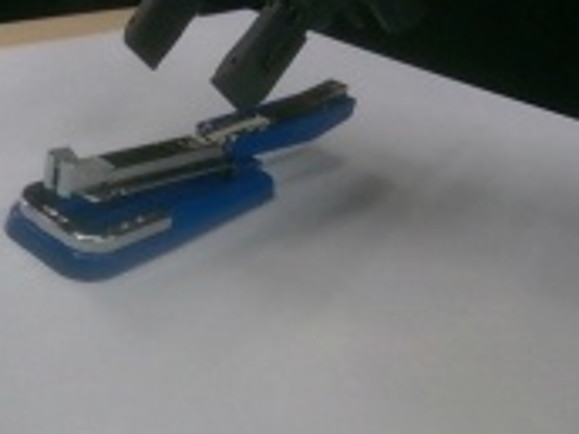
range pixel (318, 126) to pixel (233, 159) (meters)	0.07
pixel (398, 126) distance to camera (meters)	0.52
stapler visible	Y
